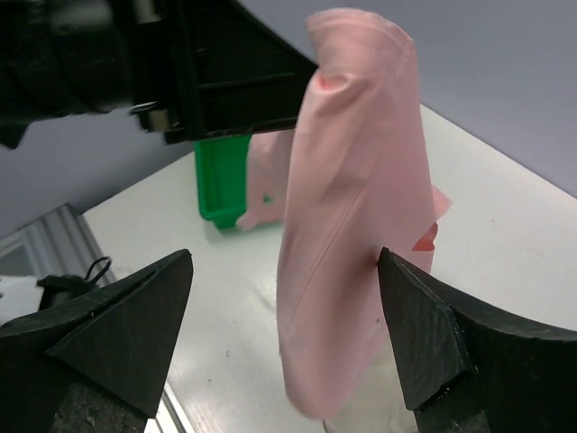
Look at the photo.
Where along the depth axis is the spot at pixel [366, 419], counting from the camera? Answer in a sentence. The camera is 44.1 centimetres from the spot at pixel [366, 419].
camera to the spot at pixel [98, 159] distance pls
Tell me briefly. Depth: 66.2 centimetres.
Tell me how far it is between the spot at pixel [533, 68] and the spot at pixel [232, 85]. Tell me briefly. Roughly 59.2 centimetres.
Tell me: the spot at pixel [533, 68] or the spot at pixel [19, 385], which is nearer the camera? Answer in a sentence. The spot at pixel [19, 385] is in front.
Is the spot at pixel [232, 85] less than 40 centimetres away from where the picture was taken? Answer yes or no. Yes
